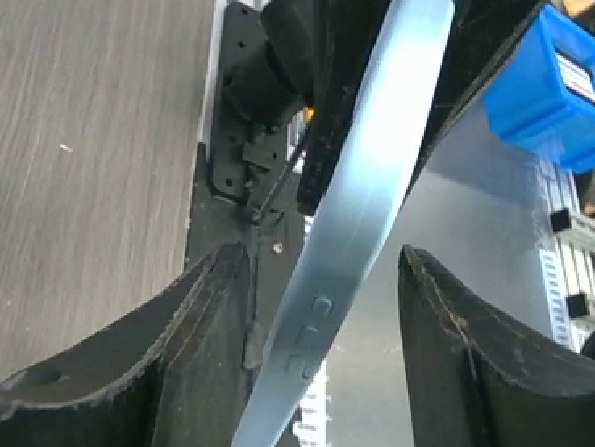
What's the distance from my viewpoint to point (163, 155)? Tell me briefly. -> In camera coordinates, point (163, 155) has a depth of 481 millimetres.
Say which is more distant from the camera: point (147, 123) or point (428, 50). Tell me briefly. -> When point (147, 123) and point (428, 50) are compared by camera distance, the farther is point (147, 123).
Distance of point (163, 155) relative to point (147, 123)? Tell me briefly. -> Straight-line distance, point (147, 123) to point (163, 155): 28 millimetres.
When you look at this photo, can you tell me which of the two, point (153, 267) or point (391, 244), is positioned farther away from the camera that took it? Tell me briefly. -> Between point (153, 267) and point (391, 244), the more distant from the lens is point (391, 244).
